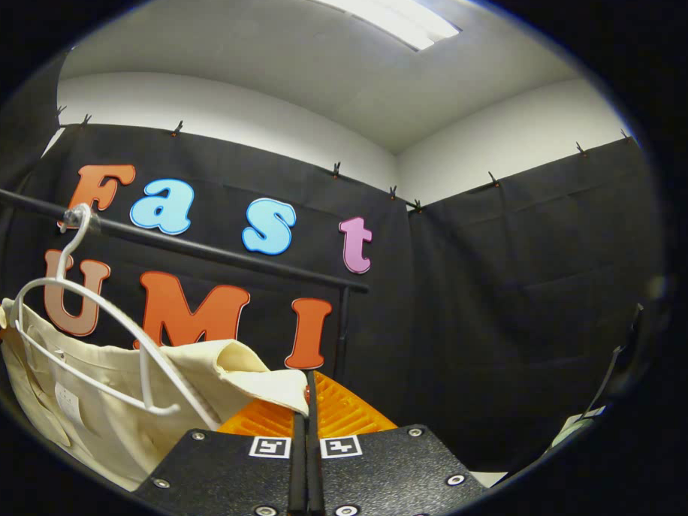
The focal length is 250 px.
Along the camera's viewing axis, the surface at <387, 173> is 218.2 cm out.
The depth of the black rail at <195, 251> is 22.9 cm.
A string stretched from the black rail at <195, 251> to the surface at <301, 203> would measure 78.4 cm.
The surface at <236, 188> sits 82.9 cm from the camera.
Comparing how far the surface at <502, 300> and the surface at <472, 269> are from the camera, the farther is the surface at <472, 269>.
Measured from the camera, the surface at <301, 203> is 97.3 cm away.
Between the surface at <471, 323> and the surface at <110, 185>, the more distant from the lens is the surface at <471, 323>.
